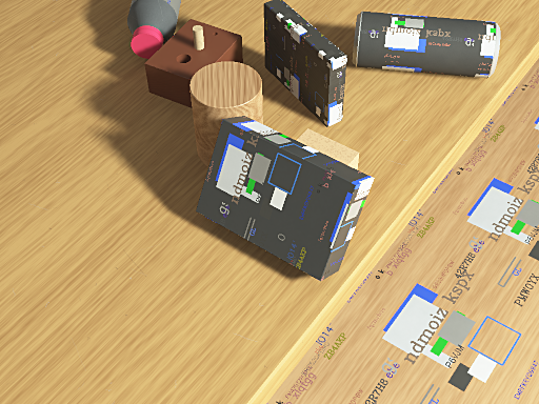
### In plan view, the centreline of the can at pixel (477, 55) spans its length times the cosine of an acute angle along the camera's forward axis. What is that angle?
Around 80°.

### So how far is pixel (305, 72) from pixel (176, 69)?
Around 11.9 centimeters.

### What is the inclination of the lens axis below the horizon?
Around 48°.

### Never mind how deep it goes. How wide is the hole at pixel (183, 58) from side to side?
Around 1.4 centimeters.

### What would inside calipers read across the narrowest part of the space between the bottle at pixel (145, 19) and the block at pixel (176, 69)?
Around 0.9 centimeters.

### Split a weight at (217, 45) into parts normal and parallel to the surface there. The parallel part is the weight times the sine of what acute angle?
Around 0°.

